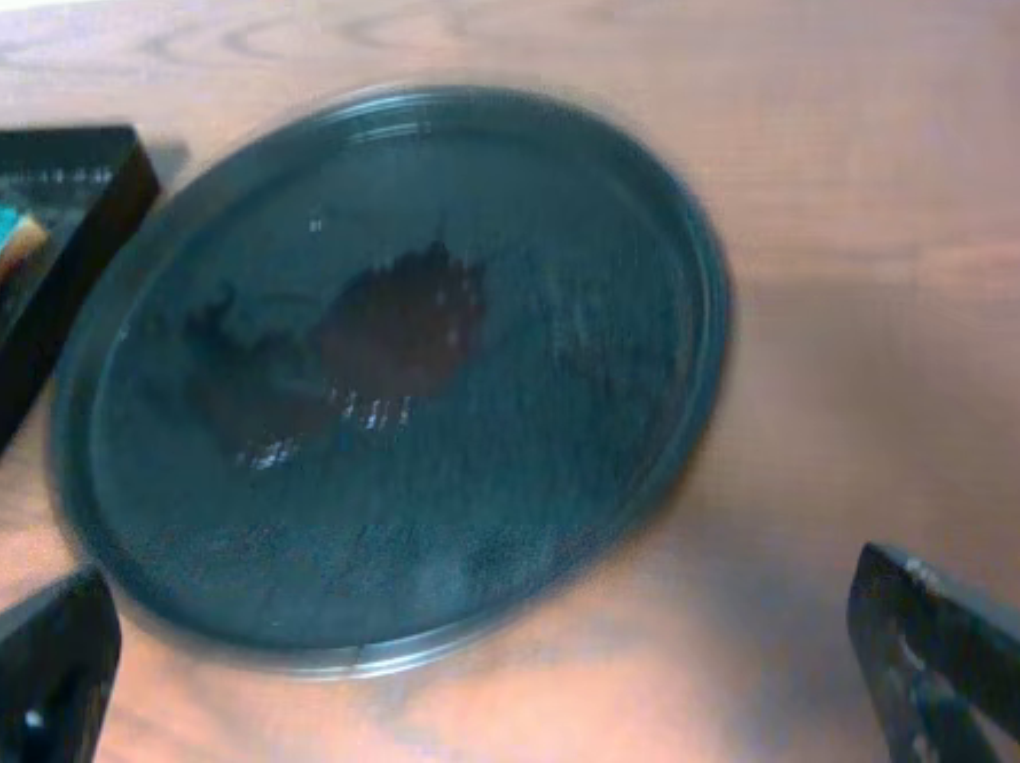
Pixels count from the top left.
What does the round tray measure across (inches)? Round it. Use a full sentence.
Answer: Edge to edge, the round tray spans 13 inches.
Estimate depth: the round tray. Report lengths in inches. Round it. Use a full sentence.
Answer: In this image, the depth of the round tray is roughly 15 inches.
